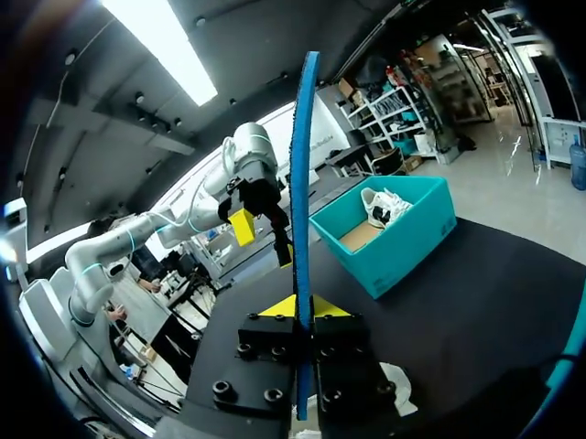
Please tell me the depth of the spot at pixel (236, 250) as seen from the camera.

The spot at pixel (236, 250) sits 1.692m from the camera.

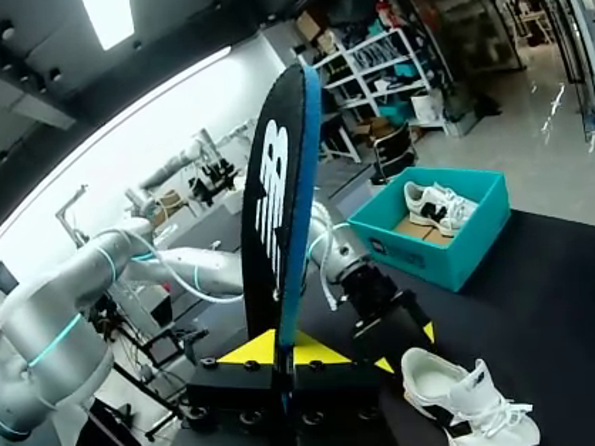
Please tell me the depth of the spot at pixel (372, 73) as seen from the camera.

The spot at pixel (372, 73) sits 3.700m from the camera.

